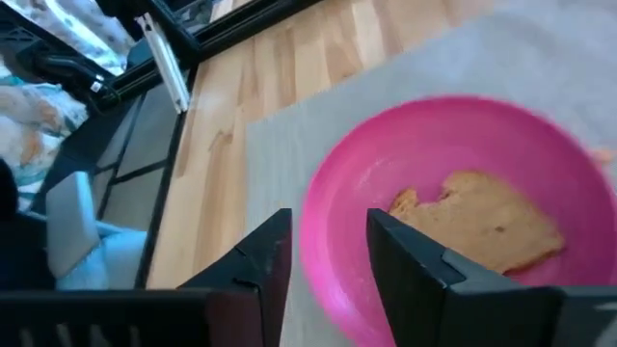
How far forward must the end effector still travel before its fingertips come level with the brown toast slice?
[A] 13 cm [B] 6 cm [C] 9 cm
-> C
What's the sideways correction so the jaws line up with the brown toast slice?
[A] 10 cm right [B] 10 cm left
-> A
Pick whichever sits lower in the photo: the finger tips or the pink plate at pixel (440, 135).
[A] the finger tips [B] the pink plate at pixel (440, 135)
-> A
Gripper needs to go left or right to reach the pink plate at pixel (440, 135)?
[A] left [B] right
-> B
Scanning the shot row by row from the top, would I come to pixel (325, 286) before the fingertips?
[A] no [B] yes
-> A
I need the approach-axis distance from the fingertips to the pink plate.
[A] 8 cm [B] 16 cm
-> B
